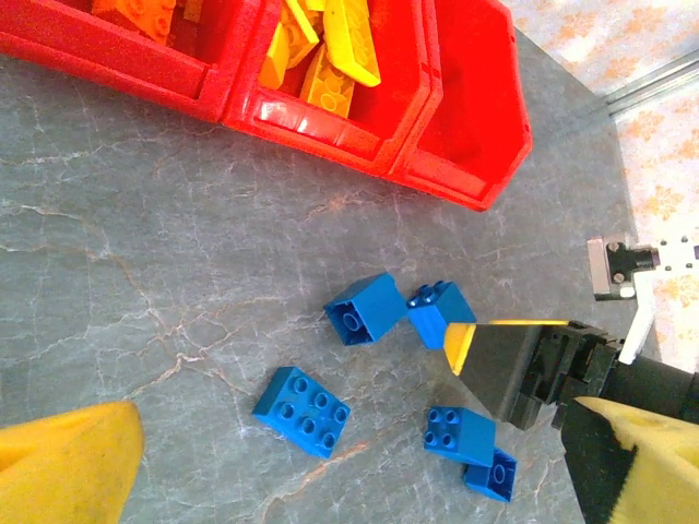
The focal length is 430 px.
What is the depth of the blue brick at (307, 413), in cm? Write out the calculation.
Real size ≈ 5.2 cm
Opposite edges: (267, 386), (340, 436)
Size in the image = √((340 - 267)² + (436 - 386)²) = 88 px
Depth = focal length × real size / size in the image = 430 × 5.2 / 88 = 25.4 cm
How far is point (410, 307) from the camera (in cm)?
32.9
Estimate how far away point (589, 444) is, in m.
0.083
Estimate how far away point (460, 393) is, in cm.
34.9
